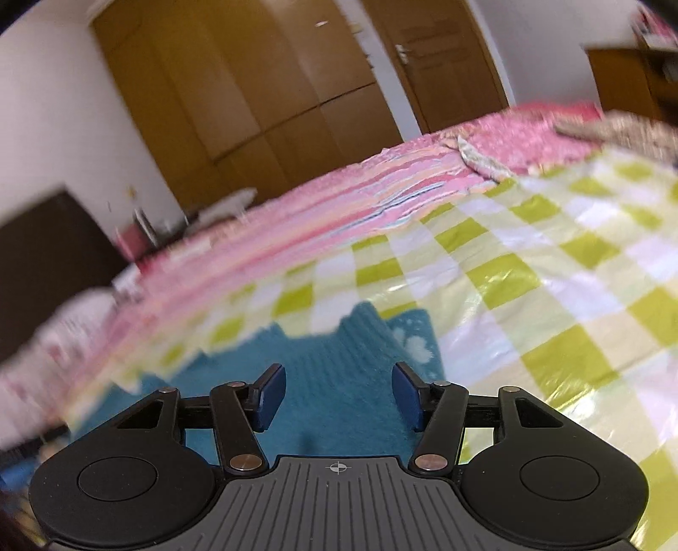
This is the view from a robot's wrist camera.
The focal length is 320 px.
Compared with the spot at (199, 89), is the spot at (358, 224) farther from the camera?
nope
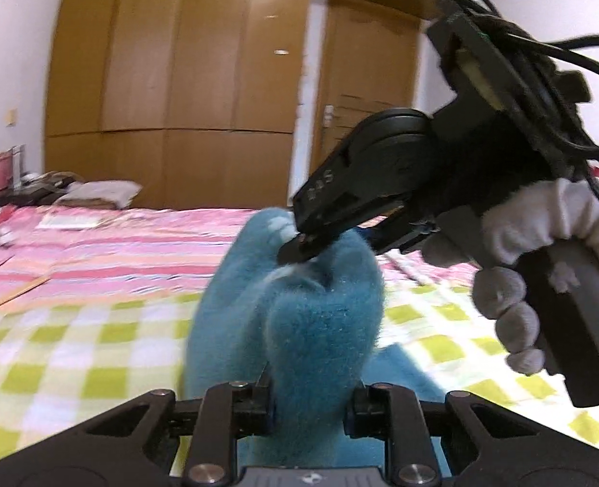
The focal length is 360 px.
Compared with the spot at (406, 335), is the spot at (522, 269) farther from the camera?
nope
